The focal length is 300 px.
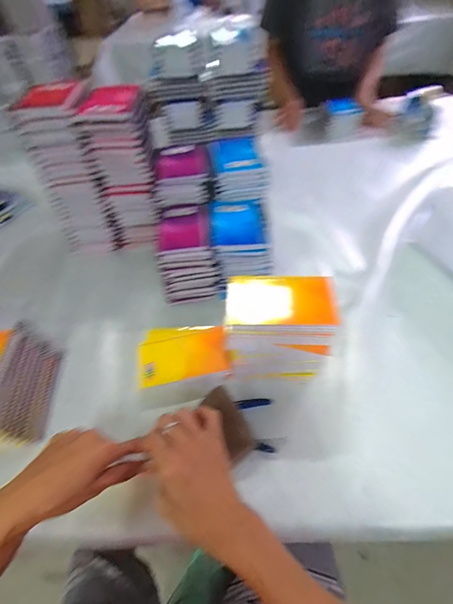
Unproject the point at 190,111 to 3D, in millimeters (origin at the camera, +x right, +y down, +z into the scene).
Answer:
(-103, -542, 861)

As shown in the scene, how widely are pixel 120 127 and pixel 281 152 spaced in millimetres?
511

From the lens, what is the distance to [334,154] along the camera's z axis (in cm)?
90.2

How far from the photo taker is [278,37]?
3.376 ft

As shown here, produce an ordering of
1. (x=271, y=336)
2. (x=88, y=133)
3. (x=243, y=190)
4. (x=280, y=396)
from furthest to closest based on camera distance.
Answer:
1. (x=243, y=190)
2. (x=88, y=133)
3. (x=280, y=396)
4. (x=271, y=336)

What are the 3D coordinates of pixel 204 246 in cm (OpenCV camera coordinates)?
(-3.8, -9.4, 50.7)

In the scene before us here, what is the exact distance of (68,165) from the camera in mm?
534

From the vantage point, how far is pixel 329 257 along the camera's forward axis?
62.3 cm

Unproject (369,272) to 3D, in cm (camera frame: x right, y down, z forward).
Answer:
(28.5, -5.8, 60.0)

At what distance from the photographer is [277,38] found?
3.372 feet

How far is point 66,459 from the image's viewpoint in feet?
0.961

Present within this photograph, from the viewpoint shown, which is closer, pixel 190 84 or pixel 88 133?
pixel 88 133

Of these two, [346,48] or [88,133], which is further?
[346,48]

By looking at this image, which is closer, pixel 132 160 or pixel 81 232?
pixel 132 160

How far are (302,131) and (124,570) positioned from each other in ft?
3.968

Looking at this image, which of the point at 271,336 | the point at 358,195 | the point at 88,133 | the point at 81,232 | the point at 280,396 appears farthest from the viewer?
the point at 358,195

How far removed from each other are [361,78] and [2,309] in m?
1.350

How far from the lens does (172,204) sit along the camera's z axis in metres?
0.583

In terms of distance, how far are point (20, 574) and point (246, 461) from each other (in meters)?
1.183

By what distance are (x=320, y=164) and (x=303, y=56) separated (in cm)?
50.1

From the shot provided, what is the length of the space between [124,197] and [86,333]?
26.9 cm

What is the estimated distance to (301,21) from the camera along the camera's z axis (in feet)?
3.350

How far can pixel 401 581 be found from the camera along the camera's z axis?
1.112 m
